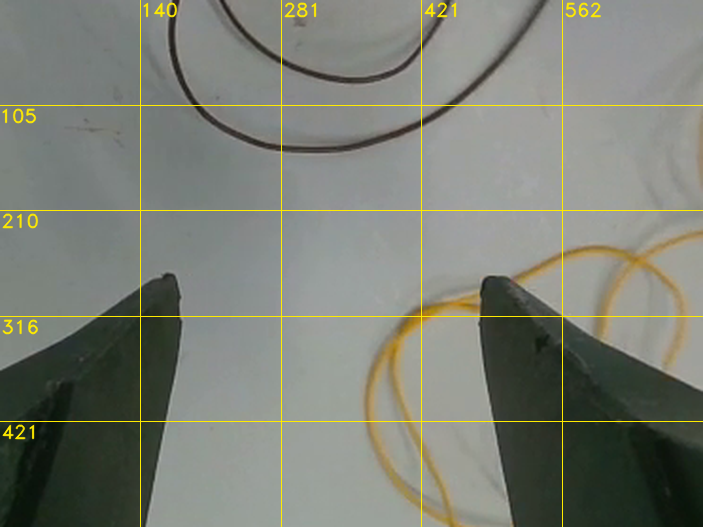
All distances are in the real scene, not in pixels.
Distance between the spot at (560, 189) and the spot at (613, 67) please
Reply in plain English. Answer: Measured in 3D, the distance from the spot at (560, 189) to the spot at (613, 67) is 4.2cm.
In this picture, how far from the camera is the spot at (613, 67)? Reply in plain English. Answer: Along the camera's viewing axis, the spot at (613, 67) is 23.2cm out.
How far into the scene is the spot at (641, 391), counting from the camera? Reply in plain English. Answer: The estimated depth of the spot at (641, 391) from the camera is 9.2cm.
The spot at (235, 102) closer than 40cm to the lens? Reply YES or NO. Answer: YES
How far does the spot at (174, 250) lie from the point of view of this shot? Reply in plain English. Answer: The distance from the camera to the spot at (174, 250) is 23.3cm.
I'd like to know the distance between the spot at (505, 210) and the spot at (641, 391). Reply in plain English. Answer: Between the spot at (505, 210) and the spot at (641, 391), the distance is 15.7cm.
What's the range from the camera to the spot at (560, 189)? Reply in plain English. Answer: In camera coordinates, the spot at (560, 189) has a depth of 24.4cm.
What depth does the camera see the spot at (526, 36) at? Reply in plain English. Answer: The photo places the spot at (526, 36) at a depth of 22.5cm.
